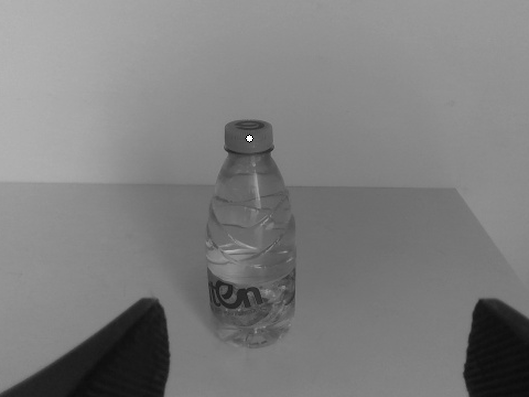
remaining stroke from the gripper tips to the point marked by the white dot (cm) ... 21
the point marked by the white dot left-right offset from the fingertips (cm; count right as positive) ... -4
